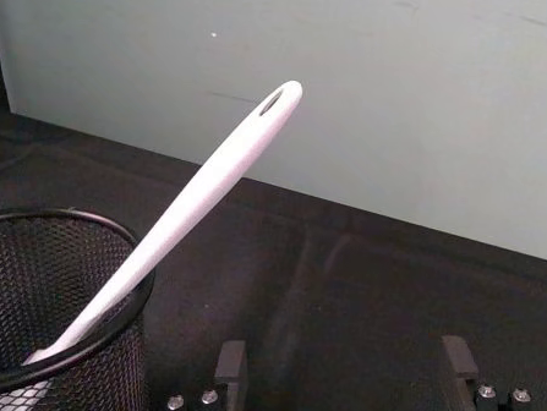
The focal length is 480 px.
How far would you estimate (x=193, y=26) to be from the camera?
71.3cm

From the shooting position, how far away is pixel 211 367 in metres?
0.280

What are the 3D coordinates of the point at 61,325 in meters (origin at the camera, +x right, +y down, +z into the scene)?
(-0.096, 0.055, 0.230)

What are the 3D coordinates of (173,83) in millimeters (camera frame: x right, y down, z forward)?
(-160, -196, 775)

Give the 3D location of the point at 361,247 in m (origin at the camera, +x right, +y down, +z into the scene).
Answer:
(0.068, 0.032, 0.367)

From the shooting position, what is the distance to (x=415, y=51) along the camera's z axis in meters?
0.617

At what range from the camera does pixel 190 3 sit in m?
0.696

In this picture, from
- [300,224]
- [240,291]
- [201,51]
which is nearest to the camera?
[240,291]

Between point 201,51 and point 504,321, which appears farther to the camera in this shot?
point 201,51

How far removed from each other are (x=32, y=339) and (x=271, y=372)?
12.3 cm

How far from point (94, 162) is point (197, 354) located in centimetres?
22.1

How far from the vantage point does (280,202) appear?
1.327ft

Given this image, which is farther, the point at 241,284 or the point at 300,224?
the point at 300,224

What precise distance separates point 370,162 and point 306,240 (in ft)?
1.260

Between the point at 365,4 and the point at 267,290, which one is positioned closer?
the point at 267,290

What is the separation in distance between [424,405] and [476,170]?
48.3 centimetres

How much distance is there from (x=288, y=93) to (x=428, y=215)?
24.79 inches

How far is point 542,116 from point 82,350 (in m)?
0.632

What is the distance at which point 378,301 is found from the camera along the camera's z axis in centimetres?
32.5

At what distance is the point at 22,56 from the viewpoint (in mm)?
858

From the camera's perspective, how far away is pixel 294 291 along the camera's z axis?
0.327m

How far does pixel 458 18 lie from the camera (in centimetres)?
57.9

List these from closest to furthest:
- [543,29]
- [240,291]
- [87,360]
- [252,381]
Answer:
[87,360] < [252,381] < [240,291] < [543,29]
